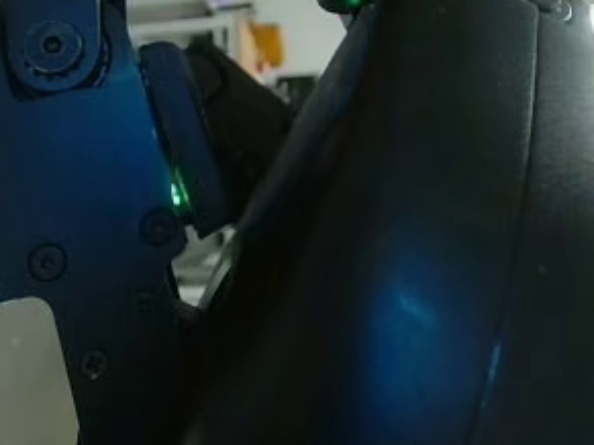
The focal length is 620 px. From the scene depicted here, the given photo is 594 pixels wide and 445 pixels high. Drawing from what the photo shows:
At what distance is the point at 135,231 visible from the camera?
74 mm

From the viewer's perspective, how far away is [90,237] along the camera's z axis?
0.073 meters

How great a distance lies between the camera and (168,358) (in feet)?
0.243

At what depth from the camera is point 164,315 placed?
7.4 cm

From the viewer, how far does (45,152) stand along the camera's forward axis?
71 millimetres

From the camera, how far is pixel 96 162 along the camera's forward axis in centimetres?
7.2

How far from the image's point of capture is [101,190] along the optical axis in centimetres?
7.3

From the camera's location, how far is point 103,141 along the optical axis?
7.2cm
